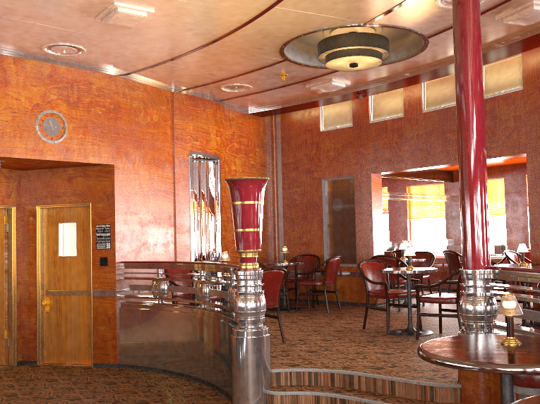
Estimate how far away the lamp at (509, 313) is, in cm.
318.4
